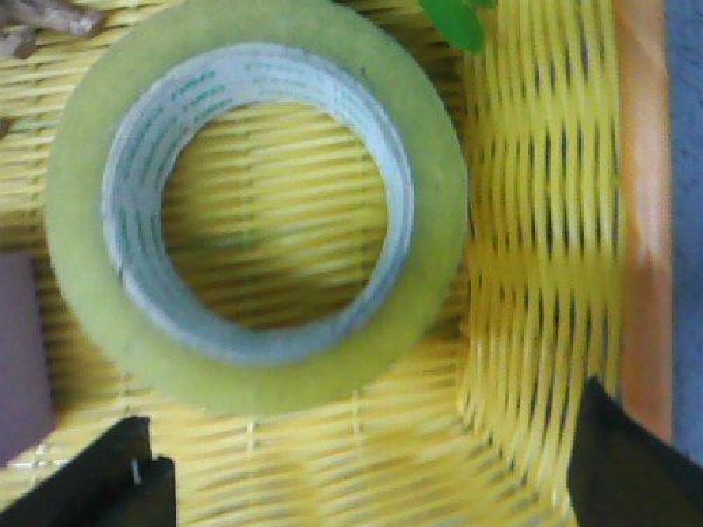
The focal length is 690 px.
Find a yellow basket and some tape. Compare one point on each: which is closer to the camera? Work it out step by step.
Yellow basket: at (415, 492), depth: about 21.2 cm
Tape: at (220, 52), depth: about 18.3 cm
Comparison: 18.3 < 21.2
Answer: tape
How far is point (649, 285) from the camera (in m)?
0.172
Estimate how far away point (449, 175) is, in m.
0.186
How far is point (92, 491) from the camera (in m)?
0.088
